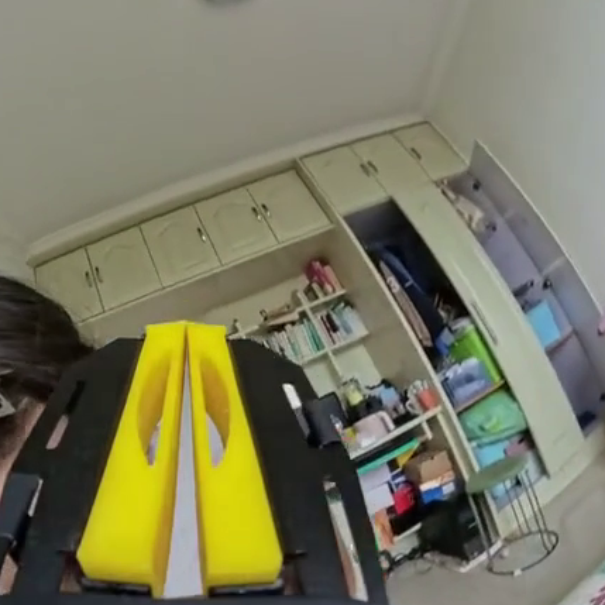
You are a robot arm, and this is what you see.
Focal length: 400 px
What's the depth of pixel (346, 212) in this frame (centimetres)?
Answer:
Roughly 335.3 centimetres from the viewpoint.
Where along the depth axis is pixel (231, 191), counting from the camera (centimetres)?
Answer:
354.9 centimetres or so.
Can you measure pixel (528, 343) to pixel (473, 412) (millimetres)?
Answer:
Straight line: 693 millimetres.
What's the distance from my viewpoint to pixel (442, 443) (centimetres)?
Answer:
That's 281.6 centimetres.
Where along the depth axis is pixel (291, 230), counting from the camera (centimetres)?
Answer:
Roughly 338.9 centimetres.
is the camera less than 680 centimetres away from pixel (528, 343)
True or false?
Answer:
True
